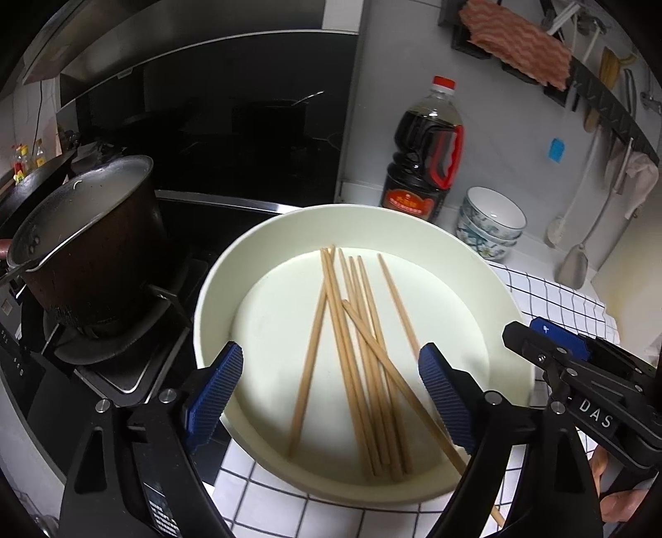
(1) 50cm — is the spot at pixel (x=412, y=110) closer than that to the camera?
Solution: Yes
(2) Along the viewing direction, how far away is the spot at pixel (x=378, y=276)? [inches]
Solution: Approximately 11.5in
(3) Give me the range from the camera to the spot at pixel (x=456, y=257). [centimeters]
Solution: Approximately 27.3cm
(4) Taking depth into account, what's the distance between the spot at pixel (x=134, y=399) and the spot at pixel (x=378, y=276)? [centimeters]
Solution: Approximately 29.6cm
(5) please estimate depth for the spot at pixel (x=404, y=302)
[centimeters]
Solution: Approximately 27.2cm
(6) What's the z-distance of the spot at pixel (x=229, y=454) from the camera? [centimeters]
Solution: Approximately 14.7cm
